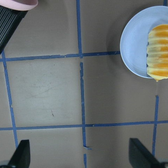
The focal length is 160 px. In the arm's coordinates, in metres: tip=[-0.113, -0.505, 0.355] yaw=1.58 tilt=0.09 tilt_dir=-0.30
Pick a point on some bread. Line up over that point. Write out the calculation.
Bread: at (161, 52)
Where the gripper would land: (73, 79)
Gap right in the image ≈ 0.238 m
Gap up in the image ≈ 0.080 m
Image right, in the arm's axes = (cos(yaw), sin(yaw)) = (cos(1.58), sin(1.58)) = (-0.009, 1.000)
Image up, in the arm's axes = (-sin(yaw), cos(yaw)) = (-1.000, -0.009)
Move = gap right · image right + gap up · image up = 0.238 · (-0.009, 1.000) + 0.080 · (-1.000, -0.009) = (-0.082, 0.237) m
Target = tip + move = (-0.113, -0.505) + (-0.082, 0.237) = (-0.195, -0.268) m
Distance to move = √((-0.082)² + 0.237²) = 0.251 m
Already lined up (within 0.02 m)? 0.251 ≥ 0.02, so no
